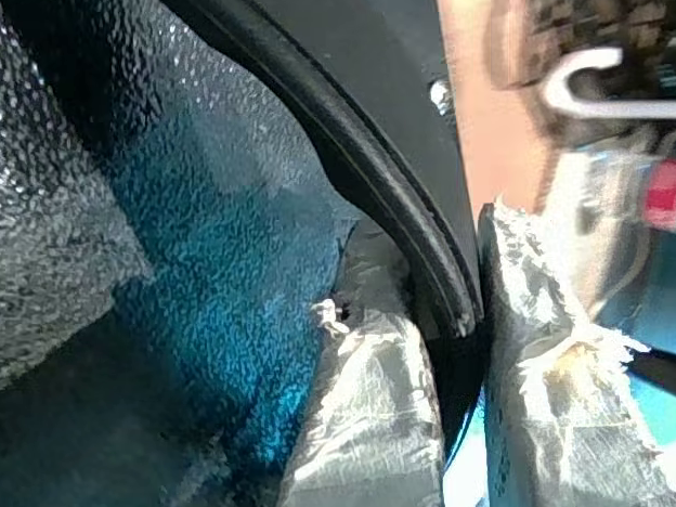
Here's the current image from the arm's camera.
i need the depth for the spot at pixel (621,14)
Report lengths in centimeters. 67.2cm.
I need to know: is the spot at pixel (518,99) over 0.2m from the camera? Yes.
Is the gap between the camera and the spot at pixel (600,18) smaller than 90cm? Yes.
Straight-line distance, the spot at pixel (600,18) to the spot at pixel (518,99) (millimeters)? 151mm.
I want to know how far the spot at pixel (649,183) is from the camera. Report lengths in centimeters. 64.6cm.
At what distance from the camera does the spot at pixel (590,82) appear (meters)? 0.658m.
